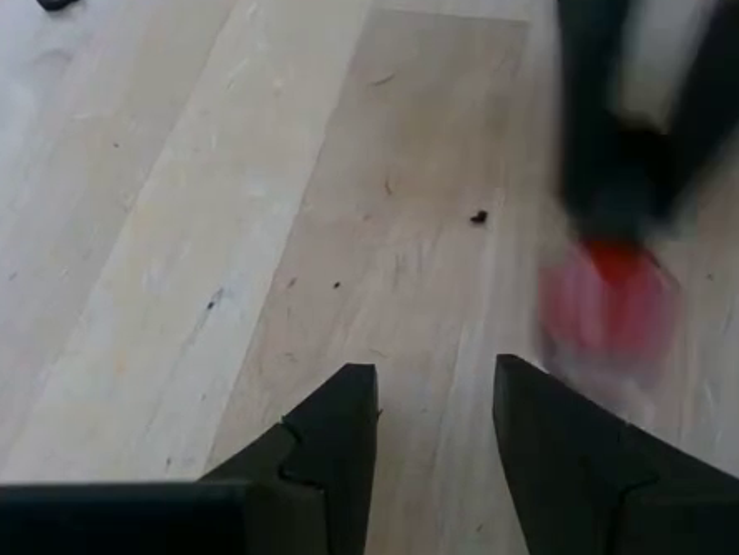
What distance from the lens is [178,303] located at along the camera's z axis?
132 mm

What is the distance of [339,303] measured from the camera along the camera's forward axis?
0.126 m

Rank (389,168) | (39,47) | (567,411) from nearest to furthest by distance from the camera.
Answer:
1. (567,411)
2. (389,168)
3. (39,47)

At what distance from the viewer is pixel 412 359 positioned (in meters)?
0.118

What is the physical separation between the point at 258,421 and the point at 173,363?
0.084ft

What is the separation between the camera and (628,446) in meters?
0.067

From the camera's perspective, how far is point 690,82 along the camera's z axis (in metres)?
0.104

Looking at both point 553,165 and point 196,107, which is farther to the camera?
point 196,107

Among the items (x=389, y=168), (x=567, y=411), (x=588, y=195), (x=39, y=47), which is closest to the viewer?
(x=567, y=411)

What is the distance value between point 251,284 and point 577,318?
75 mm

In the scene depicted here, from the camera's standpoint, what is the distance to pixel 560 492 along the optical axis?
7.3cm

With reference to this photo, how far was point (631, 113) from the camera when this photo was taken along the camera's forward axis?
0.441 feet

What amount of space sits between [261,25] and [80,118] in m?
0.062

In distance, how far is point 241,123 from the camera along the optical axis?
152 mm

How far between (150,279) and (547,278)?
0.316 feet

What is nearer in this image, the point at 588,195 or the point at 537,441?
the point at 537,441

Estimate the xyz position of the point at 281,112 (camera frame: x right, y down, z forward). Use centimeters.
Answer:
(-2.5, -4.6, 15.2)

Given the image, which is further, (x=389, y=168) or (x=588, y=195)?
(x=389, y=168)

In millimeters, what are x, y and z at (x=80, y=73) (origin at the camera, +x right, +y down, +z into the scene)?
(-91, -64, 171)

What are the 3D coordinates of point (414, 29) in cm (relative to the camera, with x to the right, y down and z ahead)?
(1.3, -7.3, 15.7)

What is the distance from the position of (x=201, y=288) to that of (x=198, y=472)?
0.142ft

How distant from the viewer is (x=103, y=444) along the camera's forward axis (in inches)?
4.72
